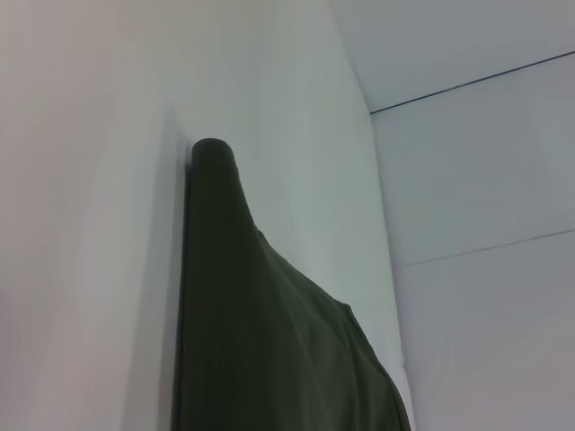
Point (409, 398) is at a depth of 0.865 m.
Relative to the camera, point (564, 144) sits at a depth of 0.970 m.
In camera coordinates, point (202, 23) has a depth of 0.404 m.
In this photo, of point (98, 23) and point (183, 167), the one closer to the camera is point (98, 23).
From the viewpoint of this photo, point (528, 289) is 0.877 m away.
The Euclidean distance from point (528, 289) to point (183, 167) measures 0.730 m.
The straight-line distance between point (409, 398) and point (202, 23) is 0.679 m.
